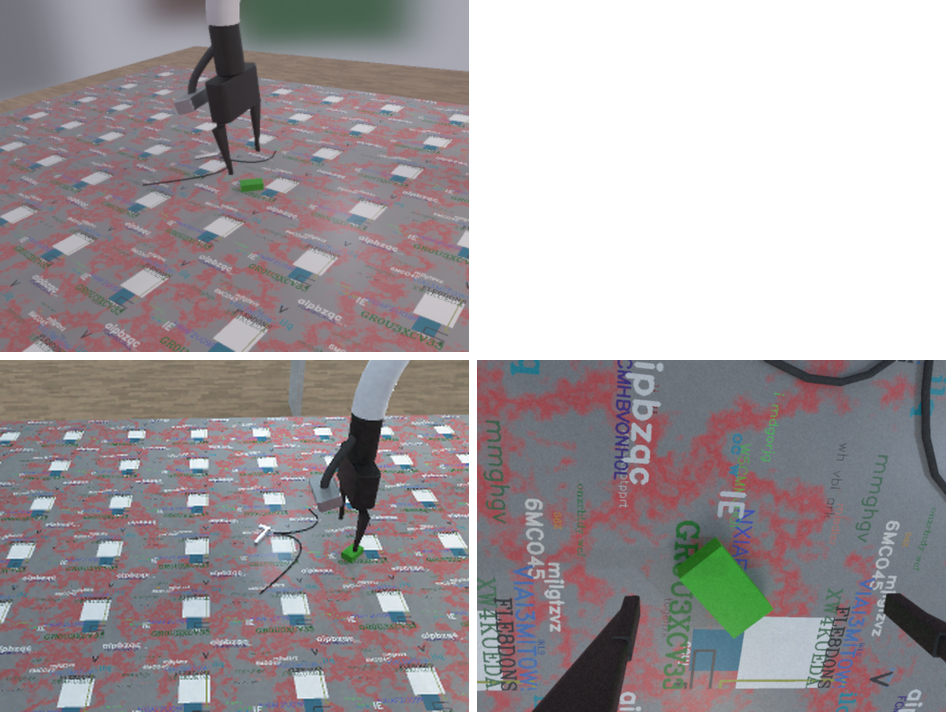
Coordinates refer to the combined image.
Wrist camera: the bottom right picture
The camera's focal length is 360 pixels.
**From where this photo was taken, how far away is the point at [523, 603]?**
~15.2 centimeters.

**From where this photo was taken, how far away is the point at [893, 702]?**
~20.9 centimeters.

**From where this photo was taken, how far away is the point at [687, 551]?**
~15.9 centimeters.

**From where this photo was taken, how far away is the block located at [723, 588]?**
~15.3 centimeters.

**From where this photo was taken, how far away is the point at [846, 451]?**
~15.8 centimeters.

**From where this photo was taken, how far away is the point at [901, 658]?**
~20.0 centimeters.

